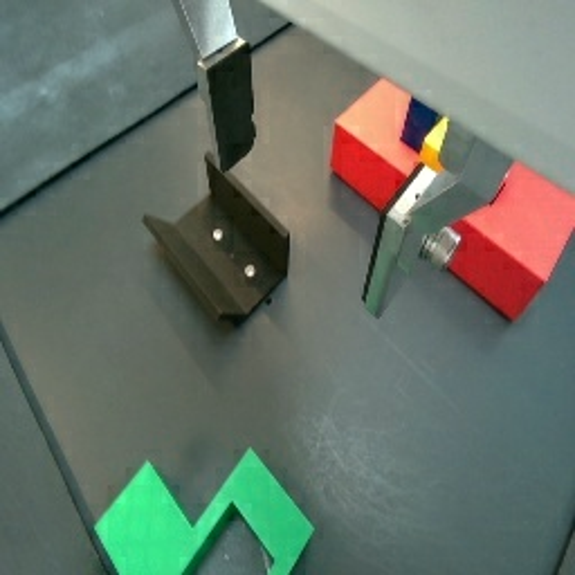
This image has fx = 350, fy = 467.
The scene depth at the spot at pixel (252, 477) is 24.8 cm.
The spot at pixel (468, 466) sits 27.9 cm from the camera.
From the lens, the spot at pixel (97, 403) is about 30.0 cm away.
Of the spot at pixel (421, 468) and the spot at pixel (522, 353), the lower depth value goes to the spot at pixel (421, 468).
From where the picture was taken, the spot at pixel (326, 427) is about 29.3 cm away.
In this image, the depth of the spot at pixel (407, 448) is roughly 28.5 cm.
